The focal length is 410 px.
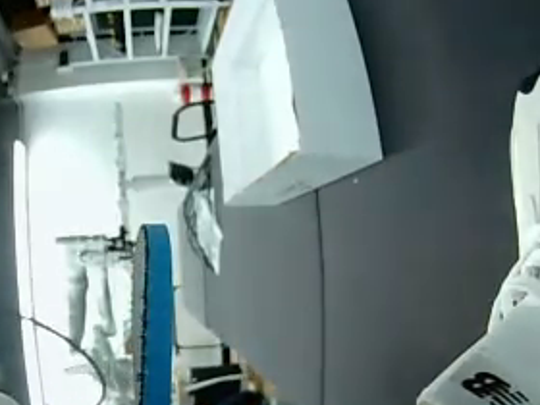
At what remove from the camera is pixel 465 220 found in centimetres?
31.6

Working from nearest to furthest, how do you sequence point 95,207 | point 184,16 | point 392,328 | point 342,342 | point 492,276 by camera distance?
point 492,276 → point 392,328 → point 342,342 → point 95,207 → point 184,16

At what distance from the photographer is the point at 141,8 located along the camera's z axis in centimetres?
417.3

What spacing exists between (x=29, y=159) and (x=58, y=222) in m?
0.903

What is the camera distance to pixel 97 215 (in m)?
4.385

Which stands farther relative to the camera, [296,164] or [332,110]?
[296,164]

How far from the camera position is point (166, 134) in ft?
15.791

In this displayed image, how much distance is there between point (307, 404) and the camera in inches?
24.76

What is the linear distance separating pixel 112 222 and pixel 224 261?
3.506 m

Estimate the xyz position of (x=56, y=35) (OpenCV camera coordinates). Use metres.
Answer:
(-2.358, -2.173, 4.205)

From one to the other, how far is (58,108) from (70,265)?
3769 mm

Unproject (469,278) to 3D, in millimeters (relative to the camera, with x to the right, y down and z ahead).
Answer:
(170, 51, 309)

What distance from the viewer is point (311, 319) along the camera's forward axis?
63.4cm

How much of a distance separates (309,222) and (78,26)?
180.13 inches

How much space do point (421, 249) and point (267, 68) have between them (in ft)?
1.592

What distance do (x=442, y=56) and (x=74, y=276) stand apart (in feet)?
5.042

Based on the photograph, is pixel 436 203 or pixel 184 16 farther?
pixel 184 16

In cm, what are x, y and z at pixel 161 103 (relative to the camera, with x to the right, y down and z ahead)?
(-127.5, -126.7, 487.1)

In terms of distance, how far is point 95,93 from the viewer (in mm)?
4666

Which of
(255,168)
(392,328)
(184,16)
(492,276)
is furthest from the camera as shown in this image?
(184,16)

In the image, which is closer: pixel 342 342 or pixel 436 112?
pixel 436 112

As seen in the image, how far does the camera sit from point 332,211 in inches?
22.05

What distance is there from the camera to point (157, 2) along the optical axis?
362.1 cm
